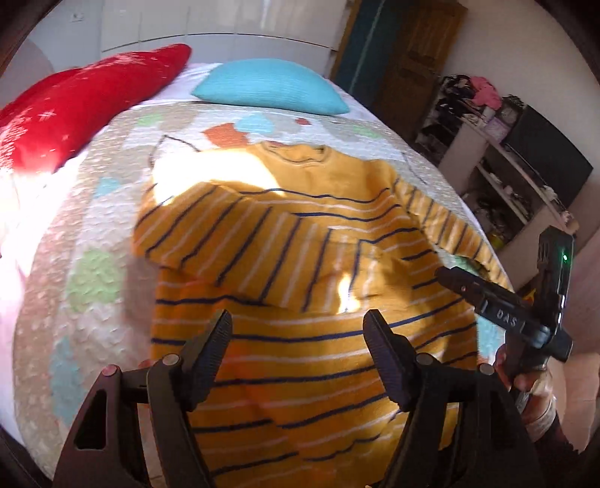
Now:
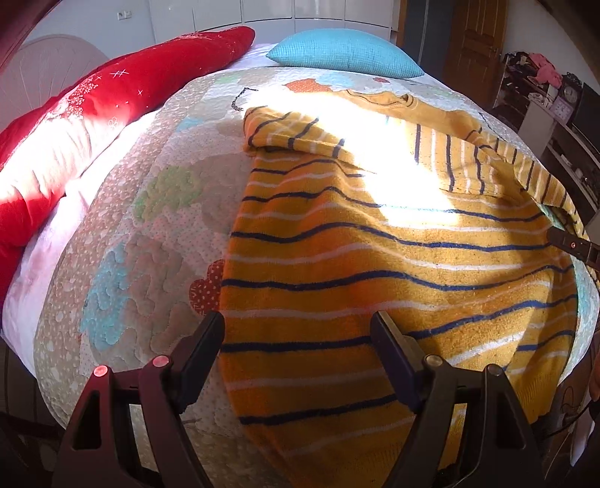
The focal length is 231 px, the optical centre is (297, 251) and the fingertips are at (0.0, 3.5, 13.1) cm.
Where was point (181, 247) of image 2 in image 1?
[114, 346]
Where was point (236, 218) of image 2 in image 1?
[152, 323]
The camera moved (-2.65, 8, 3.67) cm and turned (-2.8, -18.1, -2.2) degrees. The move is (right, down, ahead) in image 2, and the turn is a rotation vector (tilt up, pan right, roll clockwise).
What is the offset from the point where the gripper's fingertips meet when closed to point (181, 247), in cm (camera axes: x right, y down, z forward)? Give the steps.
In image 1: (114, 346)
Lens distortion: too large to triangulate
Depth: about 17.2 cm
Right of the camera: about -9.5 cm
Down from the camera: about -0.3 cm
Offset = (right, down, depth) - fingertips = (-9.5, -0.3, 17.2) - (0.0, 3.5, 13.1) = (-9.5, -3.8, 4.1) cm
Is that point where the fingertips would close? no
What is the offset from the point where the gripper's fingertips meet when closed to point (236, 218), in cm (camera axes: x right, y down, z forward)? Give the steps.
In image 1: (152, 323)
Lens distortion: too large to triangulate
Depth: about 18.1 cm
Right of the camera: about -5.0 cm
Down from the camera: about -2.6 cm
Offset = (right, down, depth) - fingertips = (-5.0, -2.6, 18.1) - (0.0, 3.5, 13.1) = (-5.0, -6.1, 5.0) cm
Is that point where the fingertips would close? no
